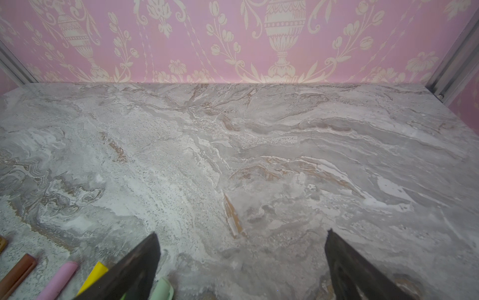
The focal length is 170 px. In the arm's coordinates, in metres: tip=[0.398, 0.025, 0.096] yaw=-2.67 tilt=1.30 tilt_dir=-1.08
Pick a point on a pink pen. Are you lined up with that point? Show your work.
Pink pen: pixel (59, 281)
Spot straight below the gripper: (248, 280)
Offset right in the picture ≈ -0.182 m
Offset up in the picture ≈ 0.003 m
Picture right, in the arm's axes = (cos(yaw), sin(yaw)) = (cos(-2.67), sin(-2.67)) = (-0.891, -0.454)
Picture up, in the arm's axes = (-sin(yaw), cos(yaw)) = (0.454, -0.891)
Move = offset right × picture right + offset up × picture up = -0.182 × (-0.891, -0.454) + 0.003 × (0.454, -0.891) = (0.164, 0.080) m
Goal = tip + move = (0.398, 0.025) + (0.164, 0.080) = (0.562, 0.105) m
Length of the move = √(0.164² + 0.080²) = 0.182 m
Lined up (within 0.02 m)? 0.182 ≥ 0.02, so no
